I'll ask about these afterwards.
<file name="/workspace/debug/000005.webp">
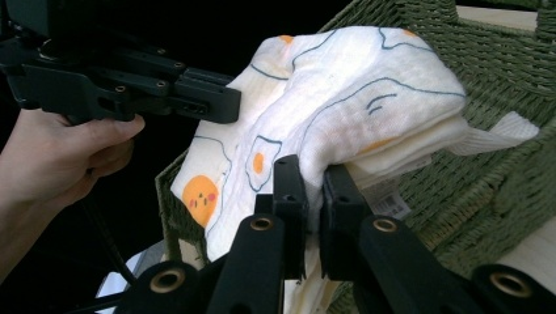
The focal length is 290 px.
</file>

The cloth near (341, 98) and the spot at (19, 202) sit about 236 millimeters from each other.
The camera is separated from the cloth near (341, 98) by 106 millimeters.
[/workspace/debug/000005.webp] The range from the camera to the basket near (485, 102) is 300 millimeters.
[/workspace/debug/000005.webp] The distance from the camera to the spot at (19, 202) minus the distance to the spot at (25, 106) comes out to 38 millimeters.
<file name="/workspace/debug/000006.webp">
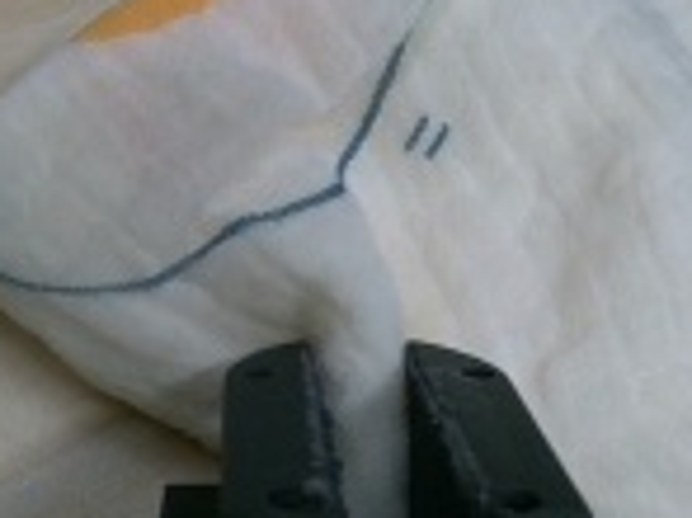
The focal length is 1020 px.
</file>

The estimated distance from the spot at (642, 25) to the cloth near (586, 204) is 30 millimeters.
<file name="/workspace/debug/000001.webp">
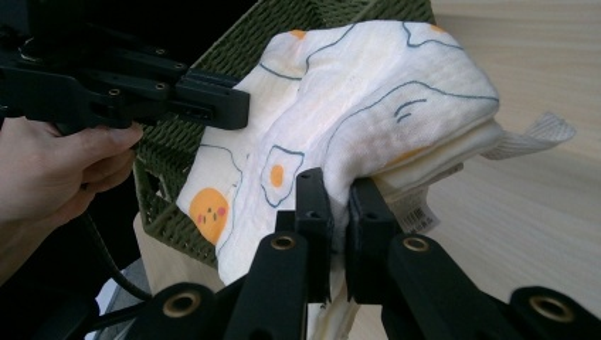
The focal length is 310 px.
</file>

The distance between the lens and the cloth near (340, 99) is 126 millimeters.
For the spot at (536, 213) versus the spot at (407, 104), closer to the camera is the spot at (407, 104).
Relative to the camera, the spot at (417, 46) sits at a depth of 102 millimeters.
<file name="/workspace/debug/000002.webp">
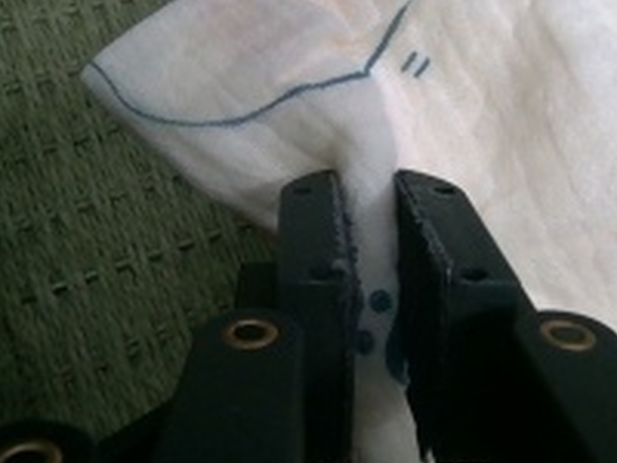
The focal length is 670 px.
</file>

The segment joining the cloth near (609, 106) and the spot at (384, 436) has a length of 61 millimeters.
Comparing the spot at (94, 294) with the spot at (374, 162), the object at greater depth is the spot at (94, 294).
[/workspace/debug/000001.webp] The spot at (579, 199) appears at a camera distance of 227 millimeters.
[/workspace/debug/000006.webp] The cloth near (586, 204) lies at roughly 119 millimeters from the camera.
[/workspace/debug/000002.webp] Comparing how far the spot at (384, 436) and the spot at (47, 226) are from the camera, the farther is the spot at (47, 226).
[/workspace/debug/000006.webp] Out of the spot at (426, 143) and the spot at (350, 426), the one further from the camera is the spot at (426, 143).
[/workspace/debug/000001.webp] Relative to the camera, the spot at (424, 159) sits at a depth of 98 millimeters.
